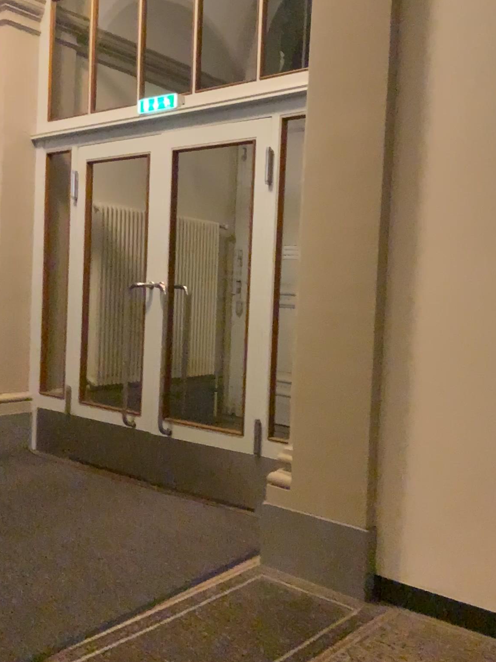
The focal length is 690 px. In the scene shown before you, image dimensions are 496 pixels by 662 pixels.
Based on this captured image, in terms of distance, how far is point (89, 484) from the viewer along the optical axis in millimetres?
4166

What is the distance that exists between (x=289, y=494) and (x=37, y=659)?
120cm

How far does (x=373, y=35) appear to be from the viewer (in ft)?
8.88

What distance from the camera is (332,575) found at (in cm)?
288

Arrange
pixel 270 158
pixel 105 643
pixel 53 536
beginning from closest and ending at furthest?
1. pixel 105 643
2. pixel 53 536
3. pixel 270 158

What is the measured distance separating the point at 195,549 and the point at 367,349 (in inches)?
49.5

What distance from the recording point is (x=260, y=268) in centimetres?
376

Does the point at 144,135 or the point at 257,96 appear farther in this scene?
the point at 144,135

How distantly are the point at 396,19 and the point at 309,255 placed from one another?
1.00 meters

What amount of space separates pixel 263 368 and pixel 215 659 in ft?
5.74

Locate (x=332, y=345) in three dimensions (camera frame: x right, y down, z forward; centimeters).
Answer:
(35, 6, 287)

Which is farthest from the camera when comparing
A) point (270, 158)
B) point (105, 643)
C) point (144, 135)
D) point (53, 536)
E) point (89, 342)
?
point (89, 342)

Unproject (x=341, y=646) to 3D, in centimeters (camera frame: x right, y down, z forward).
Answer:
(33, 110, 241)

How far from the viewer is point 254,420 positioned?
3.92 meters

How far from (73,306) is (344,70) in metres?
2.72

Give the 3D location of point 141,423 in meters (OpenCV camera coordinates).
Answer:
(-0.68, 0.59, 4.40)

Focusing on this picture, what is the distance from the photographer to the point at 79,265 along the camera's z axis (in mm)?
4750

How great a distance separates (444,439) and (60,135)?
11.6 ft

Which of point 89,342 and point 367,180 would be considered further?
point 89,342

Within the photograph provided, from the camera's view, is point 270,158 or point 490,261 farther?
point 270,158

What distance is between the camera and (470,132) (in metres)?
2.55

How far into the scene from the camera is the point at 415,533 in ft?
8.94

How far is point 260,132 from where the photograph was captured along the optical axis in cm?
376
